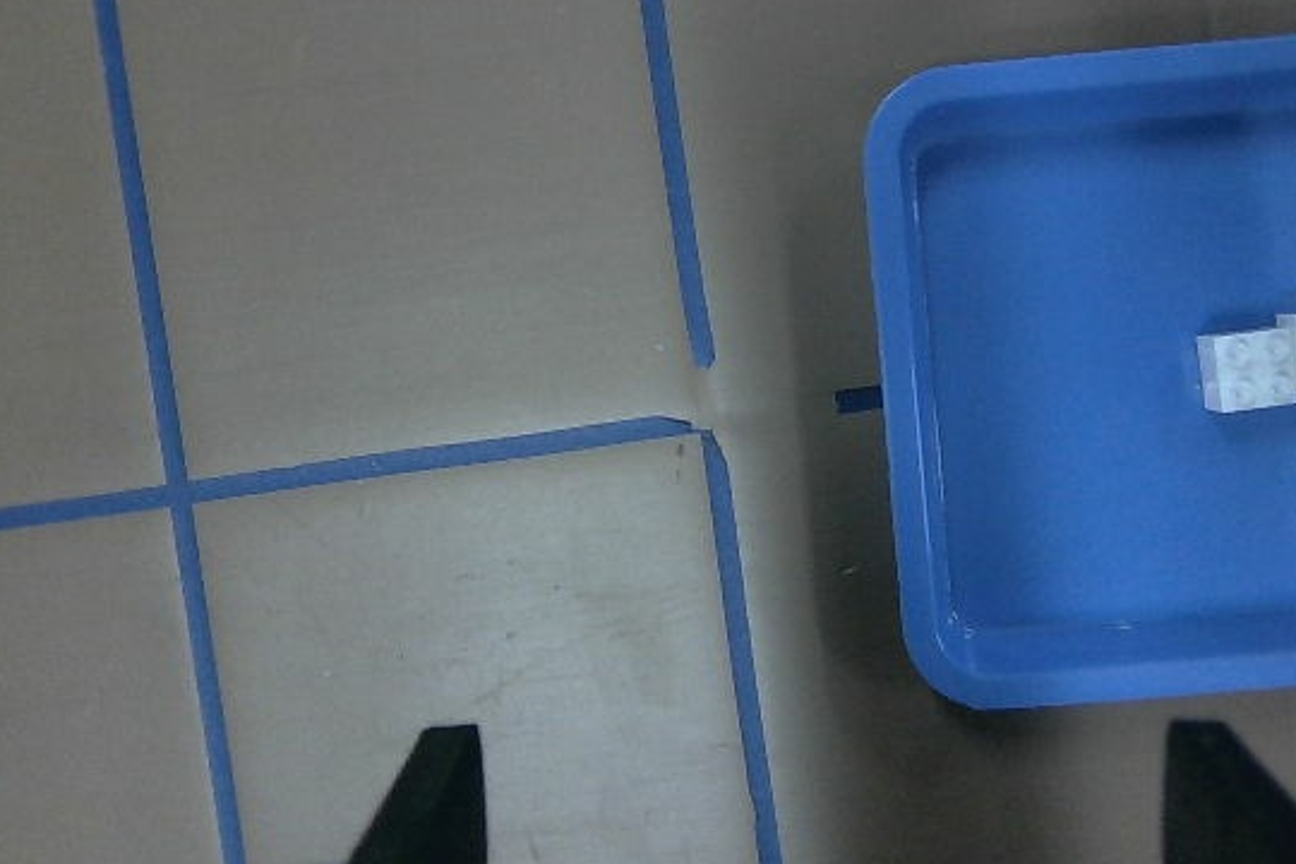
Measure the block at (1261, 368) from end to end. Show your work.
Actual size ≈ 3.6 cm
Edge pixels: (1203, 376), (1294, 365)
Size in the image = √((1294 - 1203)² + (376 - 365)²) = 92 px
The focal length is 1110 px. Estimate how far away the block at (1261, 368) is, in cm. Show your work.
Depth = focal length · actual size / size in the image = 1110 · 3.6 / 92 = 43.4 cm
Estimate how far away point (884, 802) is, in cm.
49.5
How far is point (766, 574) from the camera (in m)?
0.493
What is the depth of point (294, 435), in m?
0.497
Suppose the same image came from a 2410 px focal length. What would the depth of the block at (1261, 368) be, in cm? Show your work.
Depth = focal length · actual size / size in the image = 2410 · 3.6 / 92 = 94.3 cm
